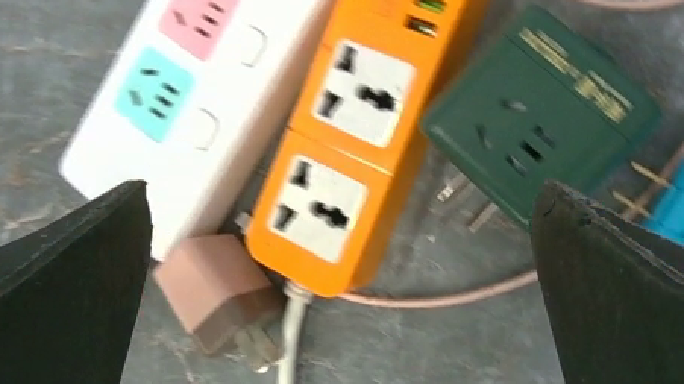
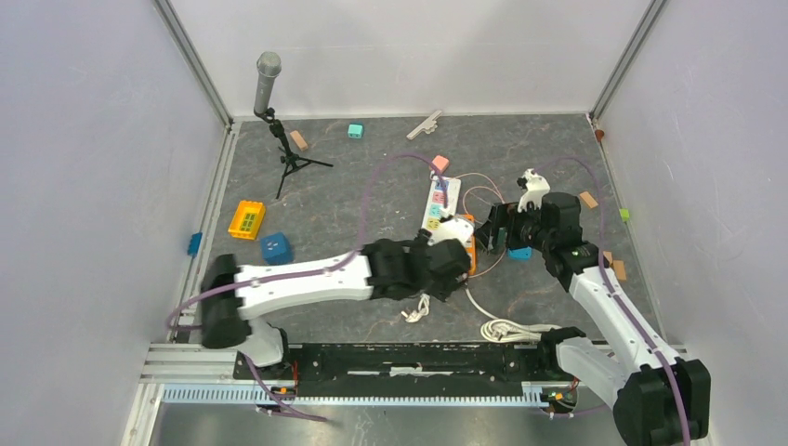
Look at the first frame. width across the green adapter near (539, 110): 57 mm
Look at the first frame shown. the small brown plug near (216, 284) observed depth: 265 mm
